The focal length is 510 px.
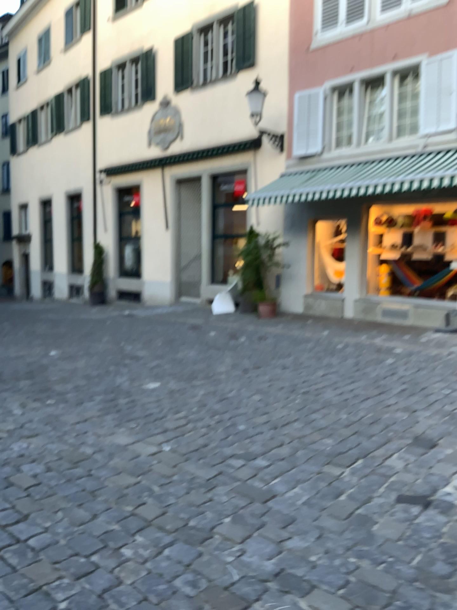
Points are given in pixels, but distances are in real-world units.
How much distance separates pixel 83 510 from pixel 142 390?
2.19 meters

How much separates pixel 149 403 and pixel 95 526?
1985mm

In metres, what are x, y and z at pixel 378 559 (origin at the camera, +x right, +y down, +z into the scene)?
(0.64, 1.12, 2.19)

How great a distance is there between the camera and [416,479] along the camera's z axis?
117 inches

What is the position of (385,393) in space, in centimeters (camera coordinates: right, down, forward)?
(147, 88, 478)

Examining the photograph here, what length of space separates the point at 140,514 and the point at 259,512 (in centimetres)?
59

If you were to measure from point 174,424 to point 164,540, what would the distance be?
157 cm

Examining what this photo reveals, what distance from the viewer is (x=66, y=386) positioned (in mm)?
4734

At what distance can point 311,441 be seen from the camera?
3.55m

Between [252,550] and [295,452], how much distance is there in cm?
116

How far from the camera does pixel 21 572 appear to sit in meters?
1.99

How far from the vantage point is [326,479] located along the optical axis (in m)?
2.96

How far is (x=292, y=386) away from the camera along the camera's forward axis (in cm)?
497

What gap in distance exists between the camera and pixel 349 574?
6.84ft

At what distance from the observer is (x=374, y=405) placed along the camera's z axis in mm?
4402

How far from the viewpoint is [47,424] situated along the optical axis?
146 inches

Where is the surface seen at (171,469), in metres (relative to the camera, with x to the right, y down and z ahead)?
(-0.33, 1.01, 3.02)
